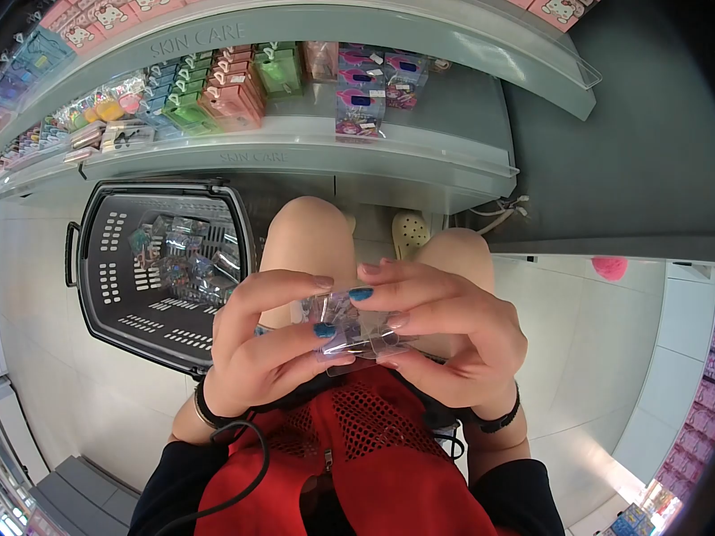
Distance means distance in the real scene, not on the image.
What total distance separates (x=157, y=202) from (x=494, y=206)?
90.2 centimetres

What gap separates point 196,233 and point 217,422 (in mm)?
719

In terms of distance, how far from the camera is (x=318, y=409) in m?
0.28

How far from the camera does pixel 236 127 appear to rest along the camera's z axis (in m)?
0.41

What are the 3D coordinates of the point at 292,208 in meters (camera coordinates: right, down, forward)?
(-0.083, -0.078, 0.342)

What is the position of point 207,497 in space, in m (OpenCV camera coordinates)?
(-0.130, 0.208, 0.153)

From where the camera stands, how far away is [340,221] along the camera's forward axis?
0.36m

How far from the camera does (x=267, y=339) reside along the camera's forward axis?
121 millimetres

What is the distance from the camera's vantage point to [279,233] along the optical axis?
1.108ft

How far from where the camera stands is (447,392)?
0.15m

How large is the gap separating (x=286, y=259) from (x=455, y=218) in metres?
0.68

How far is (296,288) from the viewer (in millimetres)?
142

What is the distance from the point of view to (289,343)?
0.407 feet

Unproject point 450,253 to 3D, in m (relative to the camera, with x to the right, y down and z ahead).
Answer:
(0.119, -0.019, 0.337)

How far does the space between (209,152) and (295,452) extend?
1.641ft

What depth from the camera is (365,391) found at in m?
0.30
